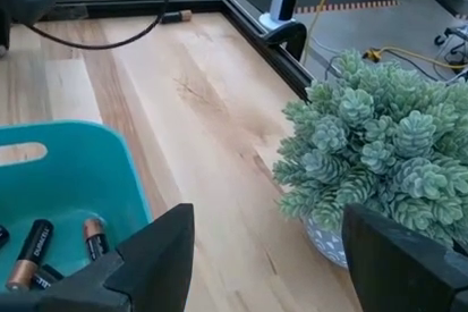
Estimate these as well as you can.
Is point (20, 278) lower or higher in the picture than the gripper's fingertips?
Lower.
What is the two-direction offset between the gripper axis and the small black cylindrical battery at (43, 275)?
5.2 inches left, 3.8 inches down.
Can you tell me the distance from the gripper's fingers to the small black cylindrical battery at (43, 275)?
About 7.5 inches.
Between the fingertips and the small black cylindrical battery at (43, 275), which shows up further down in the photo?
The small black cylindrical battery at (43, 275).
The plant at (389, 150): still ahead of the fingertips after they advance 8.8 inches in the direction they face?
No.
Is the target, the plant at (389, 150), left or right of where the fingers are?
Right.
